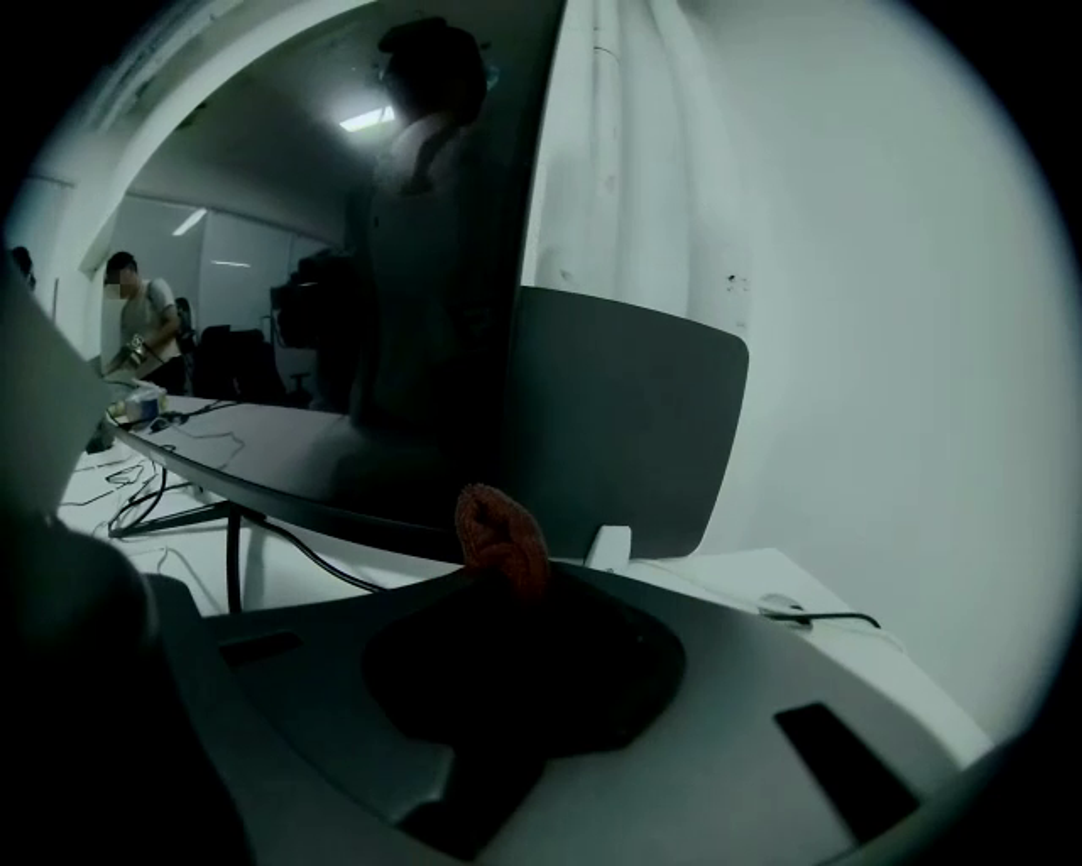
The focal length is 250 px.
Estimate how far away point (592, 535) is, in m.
0.225
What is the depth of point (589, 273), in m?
0.207
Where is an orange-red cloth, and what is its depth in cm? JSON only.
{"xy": [501, 533], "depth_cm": 9.8}
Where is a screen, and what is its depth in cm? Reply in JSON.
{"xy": [626, 423], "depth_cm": 20.2}
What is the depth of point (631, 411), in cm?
20.0
